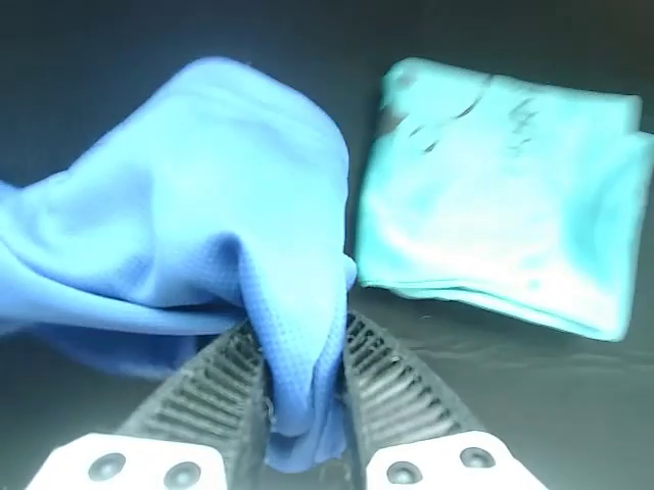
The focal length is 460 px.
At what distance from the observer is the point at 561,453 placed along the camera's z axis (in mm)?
293

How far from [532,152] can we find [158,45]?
244 millimetres

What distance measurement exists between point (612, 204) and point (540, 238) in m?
0.051

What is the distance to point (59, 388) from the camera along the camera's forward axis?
0.922ft

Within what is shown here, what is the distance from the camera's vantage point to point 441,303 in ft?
0.974

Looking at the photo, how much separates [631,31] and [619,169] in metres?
0.108

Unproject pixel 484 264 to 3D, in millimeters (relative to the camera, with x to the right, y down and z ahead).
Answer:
(84, 11, 262)

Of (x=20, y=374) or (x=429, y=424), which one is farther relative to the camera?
(x=20, y=374)

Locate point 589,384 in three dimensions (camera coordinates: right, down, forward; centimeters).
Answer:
(16.2, 8.9, 29.8)

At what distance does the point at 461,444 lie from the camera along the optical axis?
3.13 inches

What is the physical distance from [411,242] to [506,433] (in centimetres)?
13.9

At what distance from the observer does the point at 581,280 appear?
0.271 m

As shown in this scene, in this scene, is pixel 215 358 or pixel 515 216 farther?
pixel 515 216

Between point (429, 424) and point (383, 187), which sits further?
point (383, 187)

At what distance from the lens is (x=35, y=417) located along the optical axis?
279 millimetres

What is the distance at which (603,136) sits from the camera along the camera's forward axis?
0.286 m

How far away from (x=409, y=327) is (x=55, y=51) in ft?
0.937

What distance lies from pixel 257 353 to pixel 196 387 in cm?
1.7

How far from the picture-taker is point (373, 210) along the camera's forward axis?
0.266 m

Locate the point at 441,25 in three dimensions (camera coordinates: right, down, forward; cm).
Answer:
(7.0, -14.6, 30.7)

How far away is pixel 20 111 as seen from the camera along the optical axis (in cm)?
29.0
